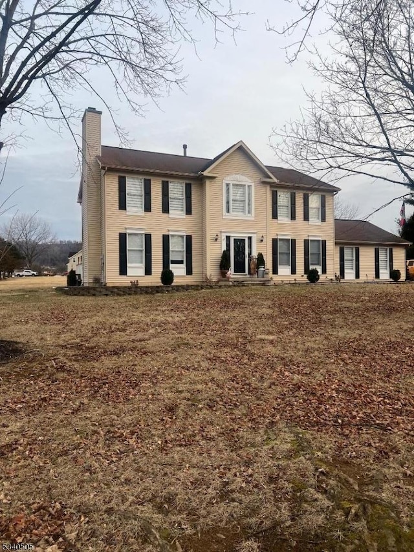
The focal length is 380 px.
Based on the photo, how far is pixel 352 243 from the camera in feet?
73.3

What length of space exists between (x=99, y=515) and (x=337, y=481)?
5.71 feet

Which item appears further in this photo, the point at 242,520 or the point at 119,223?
the point at 119,223

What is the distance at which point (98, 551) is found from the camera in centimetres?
216

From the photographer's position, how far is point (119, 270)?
54.9 ft

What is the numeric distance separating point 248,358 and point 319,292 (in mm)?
8411

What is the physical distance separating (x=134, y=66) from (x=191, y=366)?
185 inches

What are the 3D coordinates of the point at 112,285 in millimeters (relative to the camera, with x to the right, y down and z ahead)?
(-4110, 407, 16484)

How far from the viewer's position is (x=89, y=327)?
8.52 metres

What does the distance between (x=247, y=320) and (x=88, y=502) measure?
680 cm

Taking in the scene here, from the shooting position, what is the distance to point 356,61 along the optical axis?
7793 mm

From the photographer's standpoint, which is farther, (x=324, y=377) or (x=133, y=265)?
(x=133, y=265)

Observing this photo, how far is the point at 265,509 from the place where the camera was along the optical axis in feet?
8.32

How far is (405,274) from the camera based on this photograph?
24969 mm

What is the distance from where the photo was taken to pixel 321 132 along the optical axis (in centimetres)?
848

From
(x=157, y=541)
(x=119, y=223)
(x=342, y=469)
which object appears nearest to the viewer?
(x=157, y=541)

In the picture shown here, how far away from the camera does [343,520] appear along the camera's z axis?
244 centimetres

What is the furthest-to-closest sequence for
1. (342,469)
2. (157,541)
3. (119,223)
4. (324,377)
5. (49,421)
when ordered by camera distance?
(119,223) > (324,377) > (49,421) > (342,469) > (157,541)

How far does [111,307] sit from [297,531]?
9724 millimetres

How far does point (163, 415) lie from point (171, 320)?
5370 millimetres

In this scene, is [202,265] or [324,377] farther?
[202,265]

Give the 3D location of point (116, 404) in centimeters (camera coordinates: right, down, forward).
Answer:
(-101, 144, 425)

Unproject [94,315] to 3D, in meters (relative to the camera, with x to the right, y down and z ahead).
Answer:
(-2.97, 1.05, 9.98)
